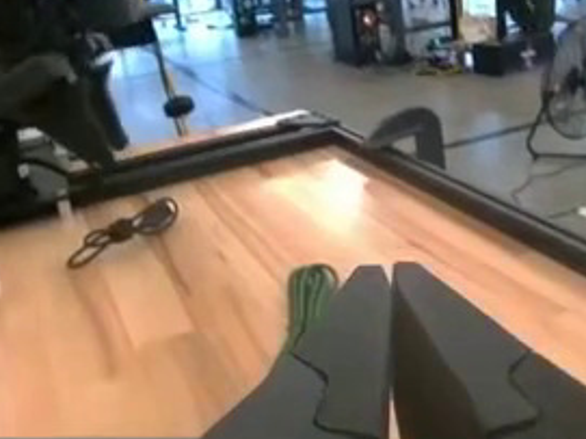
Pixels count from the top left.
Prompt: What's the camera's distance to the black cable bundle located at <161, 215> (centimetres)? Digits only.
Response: 66.5

